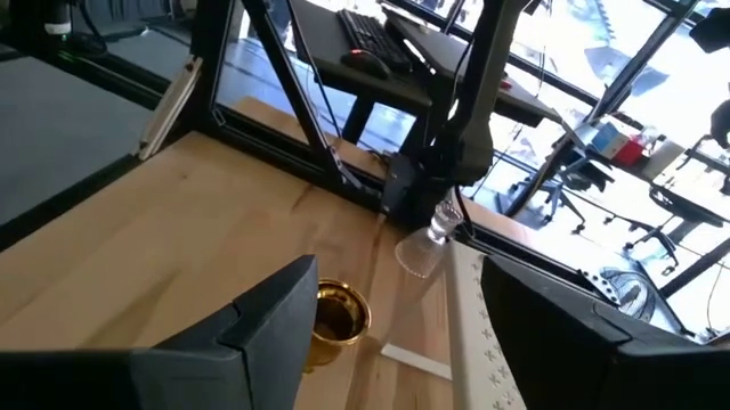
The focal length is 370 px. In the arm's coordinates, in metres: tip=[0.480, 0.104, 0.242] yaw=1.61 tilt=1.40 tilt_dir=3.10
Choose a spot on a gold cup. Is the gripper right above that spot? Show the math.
Gold cup: at (343, 309)
Spot straight below the gripper: below the picture
Gap right in the picture ≈ -0.003 m
Gap up in the picture ≈ 0.029 m
Picture right, in the arm's axes = (cos(yaw), sin(yaw)) = (cos(1.61), sin(1.61)) = (-0.039, 0.999)
Picture up, in the arm's axes = (-sin(yaw), cos(yaw)) = (-0.999, -0.039)
Move = gap right × picture right + gap up × picture up = -0.003 × (-0.039, 0.999) + 0.029 × (-0.999, -0.039) = (-0.029, -0.004) m
New position = tip + move = (0.480, 0.104) + (-0.029, -0.004) = (0.451, 0.100) m
Distance to move = √((-0.029)² + (-0.004)²) = 0.029 m
Lined up (within 0.02 m)? 0.029 ≥ 0.02, so no
